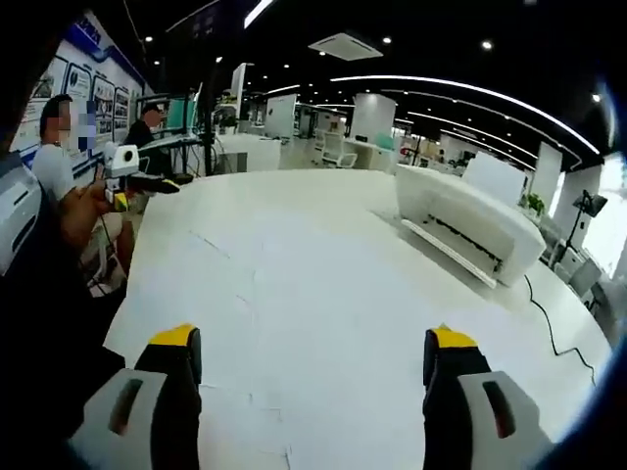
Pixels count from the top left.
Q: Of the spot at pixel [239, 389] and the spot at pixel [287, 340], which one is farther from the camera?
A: The spot at pixel [287, 340]
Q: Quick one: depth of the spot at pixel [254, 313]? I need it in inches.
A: 8.8 in
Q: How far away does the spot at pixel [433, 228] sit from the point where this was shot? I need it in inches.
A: 18.6 in
